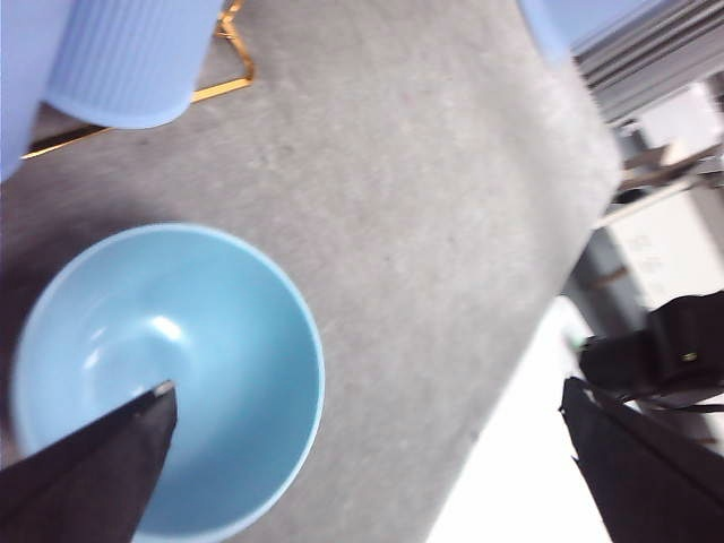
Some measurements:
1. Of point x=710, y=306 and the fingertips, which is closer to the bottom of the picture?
the fingertips
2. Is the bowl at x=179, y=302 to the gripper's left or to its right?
left
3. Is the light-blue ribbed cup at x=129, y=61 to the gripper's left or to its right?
left
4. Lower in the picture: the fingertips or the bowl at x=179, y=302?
the fingertips
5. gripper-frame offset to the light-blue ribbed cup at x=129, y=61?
3.7 in to the left, 3.0 in up, 4.4 in forward
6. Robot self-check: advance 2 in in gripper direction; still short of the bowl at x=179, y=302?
yes
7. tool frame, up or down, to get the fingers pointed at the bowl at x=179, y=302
down
